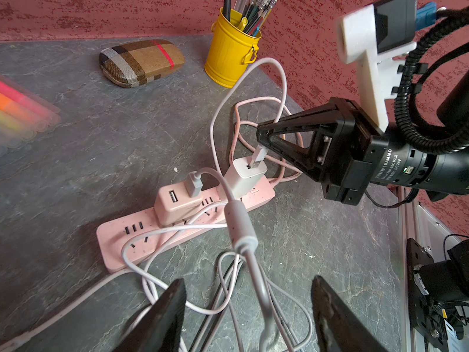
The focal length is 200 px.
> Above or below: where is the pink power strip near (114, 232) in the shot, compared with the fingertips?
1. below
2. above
2
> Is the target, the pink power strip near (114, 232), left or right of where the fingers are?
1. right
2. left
2
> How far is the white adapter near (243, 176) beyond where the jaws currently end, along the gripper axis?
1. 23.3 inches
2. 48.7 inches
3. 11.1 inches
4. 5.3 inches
4
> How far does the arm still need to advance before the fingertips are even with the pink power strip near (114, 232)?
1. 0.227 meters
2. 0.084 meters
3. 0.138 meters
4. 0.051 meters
2
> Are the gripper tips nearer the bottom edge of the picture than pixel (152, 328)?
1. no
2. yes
1
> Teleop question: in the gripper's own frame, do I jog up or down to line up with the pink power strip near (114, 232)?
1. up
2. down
2
